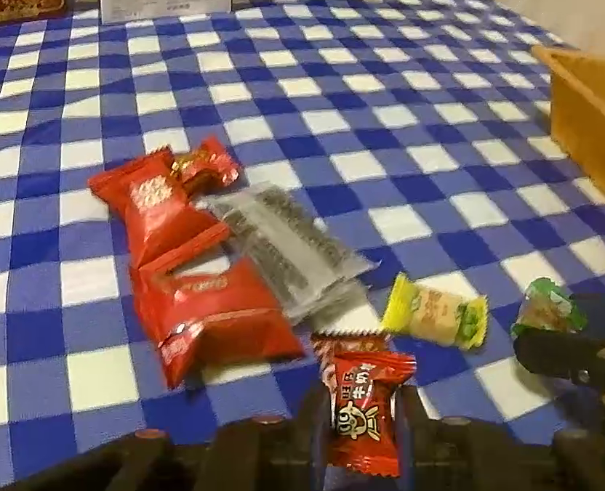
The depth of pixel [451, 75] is 46.2 cm.
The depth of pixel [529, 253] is 28.8 cm.
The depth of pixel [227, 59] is 43.3 cm.
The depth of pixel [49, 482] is 7.4 cm.
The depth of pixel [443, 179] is 33.3 cm.
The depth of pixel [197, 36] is 46.8 cm.
